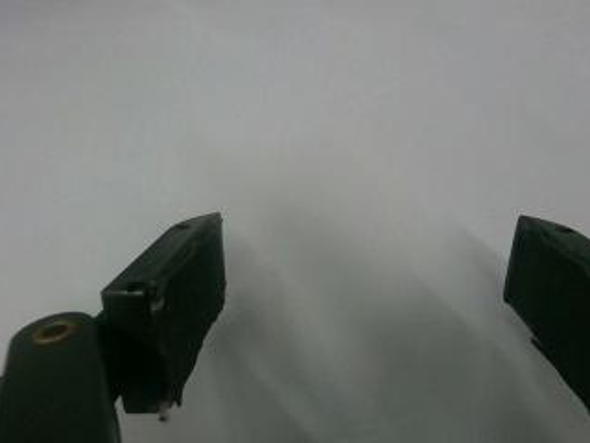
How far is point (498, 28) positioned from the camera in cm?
19.6

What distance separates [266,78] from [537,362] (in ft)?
0.45

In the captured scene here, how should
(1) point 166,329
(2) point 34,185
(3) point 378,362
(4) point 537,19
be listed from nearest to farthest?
(1) point 166,329 → (3) point 378,362 → (2) point 34,185 → (4) point 537,19

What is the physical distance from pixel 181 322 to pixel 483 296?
0.294ft

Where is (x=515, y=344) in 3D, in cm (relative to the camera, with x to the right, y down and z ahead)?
(6.4, 3.6, 11.1)

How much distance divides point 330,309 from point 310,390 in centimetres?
2.2

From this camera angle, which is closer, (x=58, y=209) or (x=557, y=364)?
(x=557, y=364)

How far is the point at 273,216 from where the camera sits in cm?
12.8

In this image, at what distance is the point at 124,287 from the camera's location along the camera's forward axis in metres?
0.06

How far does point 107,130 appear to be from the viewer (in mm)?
144

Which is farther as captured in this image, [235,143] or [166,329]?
[235,143]

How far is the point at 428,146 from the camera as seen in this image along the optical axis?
147 millimetres

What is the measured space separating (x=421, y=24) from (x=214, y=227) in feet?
0.53

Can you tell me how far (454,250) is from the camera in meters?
0.12

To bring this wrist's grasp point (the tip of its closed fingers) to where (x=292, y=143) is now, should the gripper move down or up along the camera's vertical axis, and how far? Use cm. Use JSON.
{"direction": "up", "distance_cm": 3.7}

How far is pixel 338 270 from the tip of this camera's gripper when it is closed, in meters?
0.01

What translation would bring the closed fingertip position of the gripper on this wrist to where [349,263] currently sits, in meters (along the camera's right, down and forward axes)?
(-0.001, 0.004, 0.009)

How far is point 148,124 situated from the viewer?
0.15m

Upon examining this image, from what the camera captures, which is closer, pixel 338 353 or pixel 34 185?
pixel 338 353

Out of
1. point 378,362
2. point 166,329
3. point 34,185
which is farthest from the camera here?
point 34,185

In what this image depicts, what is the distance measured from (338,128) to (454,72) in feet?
0.22

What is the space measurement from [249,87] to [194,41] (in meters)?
0.04

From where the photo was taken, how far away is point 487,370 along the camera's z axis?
0.349ft

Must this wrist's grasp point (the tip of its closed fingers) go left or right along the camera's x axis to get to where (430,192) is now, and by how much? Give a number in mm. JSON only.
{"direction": "right", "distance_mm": 30}

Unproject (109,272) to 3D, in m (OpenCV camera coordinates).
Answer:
(-0.052, 0.014, 0.116)

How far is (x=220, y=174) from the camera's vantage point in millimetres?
136

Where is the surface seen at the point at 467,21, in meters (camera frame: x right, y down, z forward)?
(0.088, -0.102, 0.196)
